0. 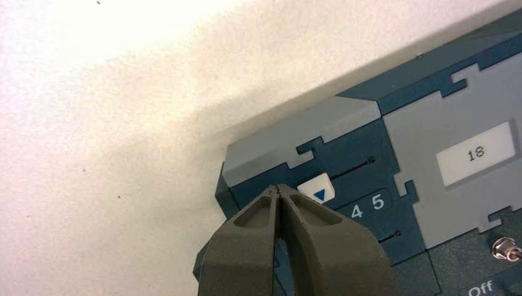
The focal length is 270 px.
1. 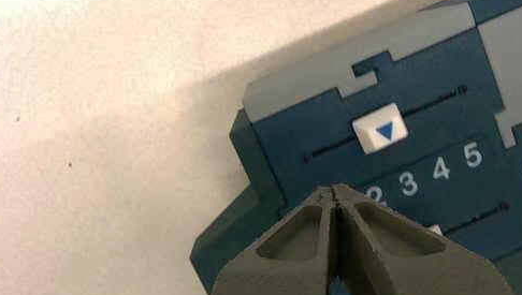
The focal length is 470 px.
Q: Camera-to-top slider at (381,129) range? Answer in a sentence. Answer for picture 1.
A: The range from the camera to the top slider at (381,129) is 17.4 cm.
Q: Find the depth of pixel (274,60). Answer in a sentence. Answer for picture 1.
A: Measured from the camera, pixel (274,60) is 26.9 cm away.
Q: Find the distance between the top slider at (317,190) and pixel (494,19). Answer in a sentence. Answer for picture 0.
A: Between the top slider at (317,190) and pixel (494,19), the distance is 23.6 cm.
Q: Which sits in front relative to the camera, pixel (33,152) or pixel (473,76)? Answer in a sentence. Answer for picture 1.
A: Of pixel (33,152) and pixel (473,76), the lower depth value goes to pixel (473,76).
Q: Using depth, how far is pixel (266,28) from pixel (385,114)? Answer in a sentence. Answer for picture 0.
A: From pixel (266,28) to pixel (385,114) it is 12.5 cm.
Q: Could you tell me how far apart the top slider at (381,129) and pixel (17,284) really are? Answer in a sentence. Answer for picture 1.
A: The top slider at (381,129) and pixel (17,284) are 24.6 cm apart.
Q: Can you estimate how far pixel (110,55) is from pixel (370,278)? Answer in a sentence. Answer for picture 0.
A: As the crow flies, pixel (370,278) to pixel (110,55) is 24.0 cm.
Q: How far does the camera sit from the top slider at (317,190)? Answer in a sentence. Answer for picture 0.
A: The distance from the camera to the top slider at (317,190) comes out to 15.2 cm.
